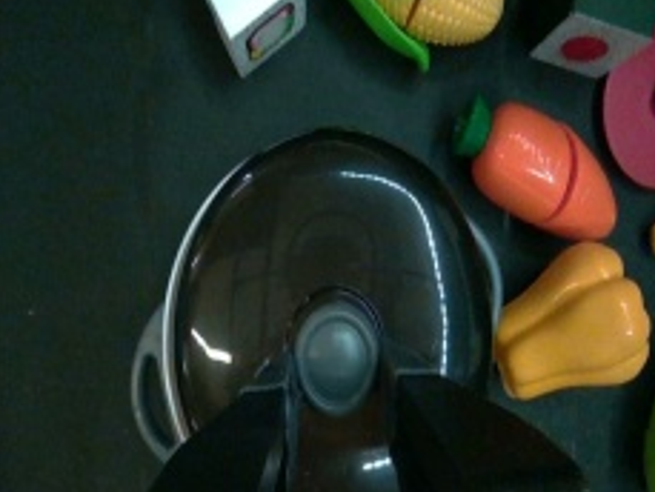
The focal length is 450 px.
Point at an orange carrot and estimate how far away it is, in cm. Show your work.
Location: (544, 173)
Endpoints: (459, 129), (615, 207)
Span in pixels = √((615 - 459)² + (207 - 129)²) = 174 px
Physical span ≈ 7.9 cm
Distance from the camera = focal length · physical span / span in pixels = 450 · 7.9 / 174 = 20.4 cm
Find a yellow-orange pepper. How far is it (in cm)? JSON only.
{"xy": [573, 316], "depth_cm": 19.3}
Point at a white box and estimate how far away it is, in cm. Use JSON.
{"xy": [238, 1], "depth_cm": 19.7}
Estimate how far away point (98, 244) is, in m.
0.234
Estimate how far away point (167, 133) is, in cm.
23.6
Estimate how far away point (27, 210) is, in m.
0.232
